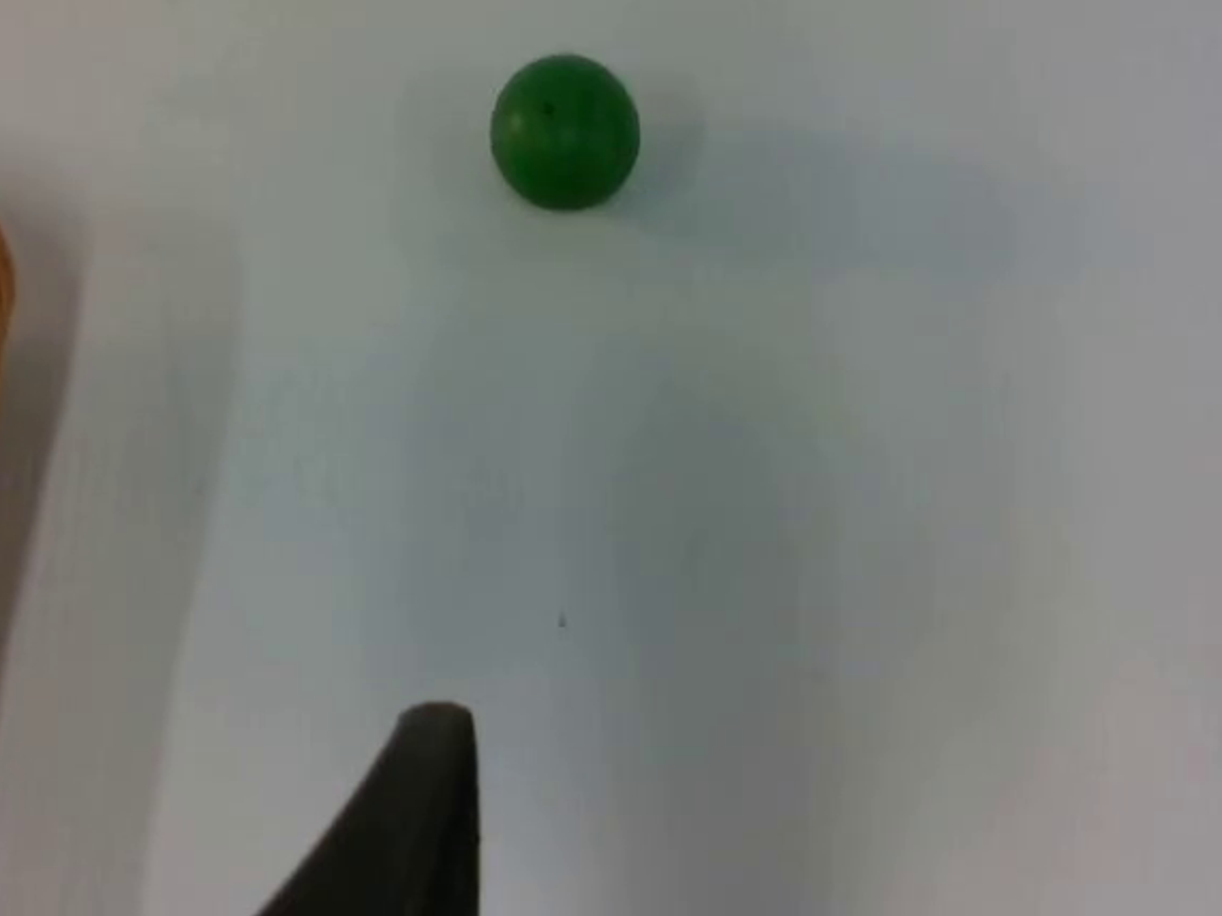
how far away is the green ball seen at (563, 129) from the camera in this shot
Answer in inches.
~14.5in
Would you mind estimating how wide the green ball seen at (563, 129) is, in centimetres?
~4.3cm
